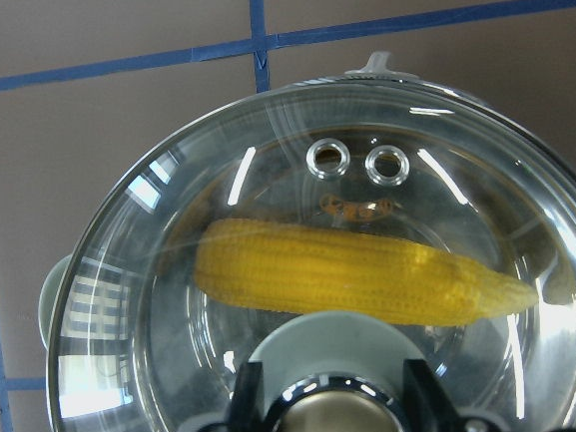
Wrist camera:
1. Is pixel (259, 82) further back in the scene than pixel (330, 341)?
yes
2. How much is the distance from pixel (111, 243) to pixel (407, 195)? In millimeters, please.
154 mm
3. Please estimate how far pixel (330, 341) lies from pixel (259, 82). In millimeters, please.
224 mm
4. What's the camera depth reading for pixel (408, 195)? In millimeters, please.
254 mm
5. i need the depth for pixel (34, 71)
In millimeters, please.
355 mm
